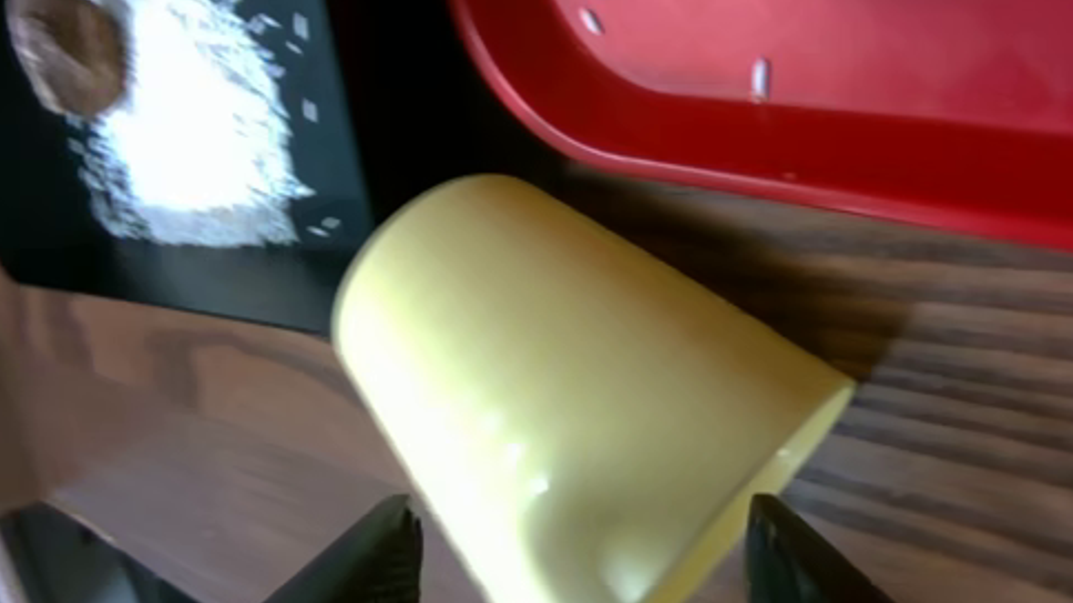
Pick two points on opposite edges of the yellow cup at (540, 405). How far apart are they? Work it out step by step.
Real span ≈ 6.0 cm
Endpoints: (440, 525), (661, 263)
Span in pixels = sqrt((661 - 440)^2 + (525 - 263)^2) = 343 px
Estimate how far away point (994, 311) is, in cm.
12.4
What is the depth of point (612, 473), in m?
0.104
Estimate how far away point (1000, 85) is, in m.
0.110
